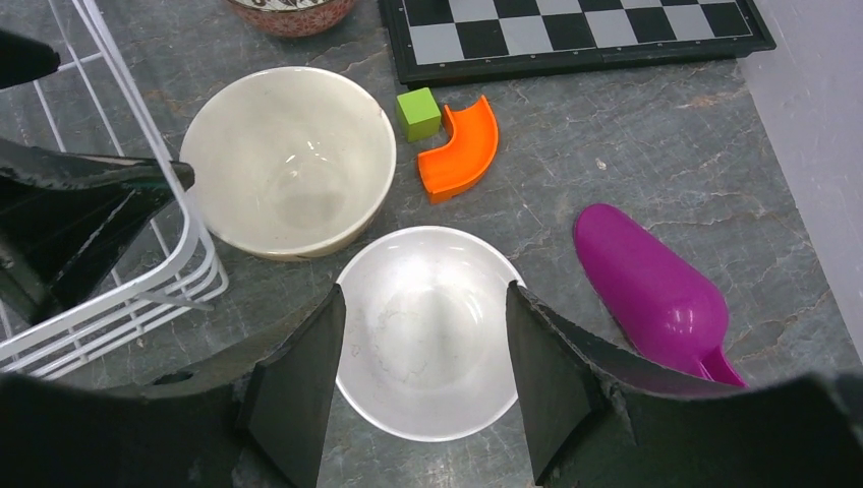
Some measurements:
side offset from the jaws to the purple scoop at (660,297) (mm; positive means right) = 141
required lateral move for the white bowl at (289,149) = left
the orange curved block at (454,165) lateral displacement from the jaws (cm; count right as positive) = 1.9
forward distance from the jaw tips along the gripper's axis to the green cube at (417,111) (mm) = 182
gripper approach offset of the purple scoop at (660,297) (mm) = 61
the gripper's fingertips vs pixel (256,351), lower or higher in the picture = higher
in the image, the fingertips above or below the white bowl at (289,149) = below
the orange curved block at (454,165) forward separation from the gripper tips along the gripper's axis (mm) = 153
